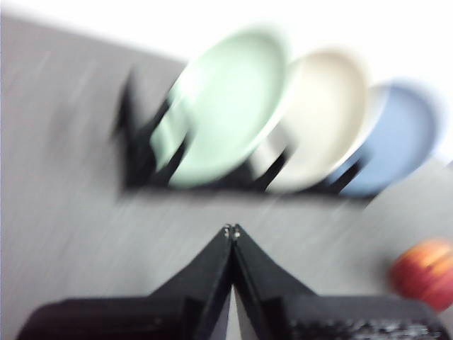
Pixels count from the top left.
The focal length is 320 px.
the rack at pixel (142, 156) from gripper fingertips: 9.4 inches
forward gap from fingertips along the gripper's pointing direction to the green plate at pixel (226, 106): 10.4 inches
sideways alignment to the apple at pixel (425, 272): Right: 8.5 inches
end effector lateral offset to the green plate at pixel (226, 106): Left: 0.2 inches
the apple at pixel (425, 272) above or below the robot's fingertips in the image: Below
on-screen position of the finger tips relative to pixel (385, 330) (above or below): Above
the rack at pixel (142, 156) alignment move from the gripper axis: Left: 3.8 inches / down: 1.4 inches
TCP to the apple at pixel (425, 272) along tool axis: 7.2 inches
